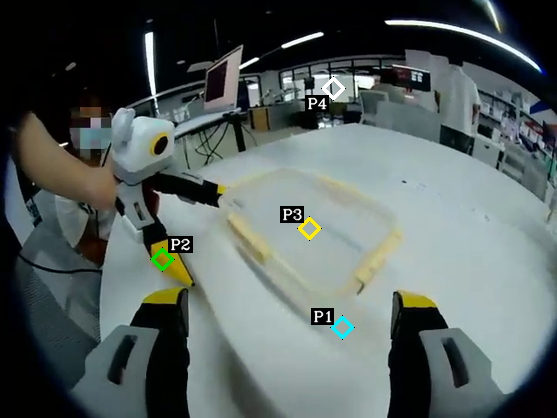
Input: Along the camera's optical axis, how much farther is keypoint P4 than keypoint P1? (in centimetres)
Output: 411.0 cm
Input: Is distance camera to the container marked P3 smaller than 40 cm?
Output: yes
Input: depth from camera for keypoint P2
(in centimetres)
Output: 13.1 cm
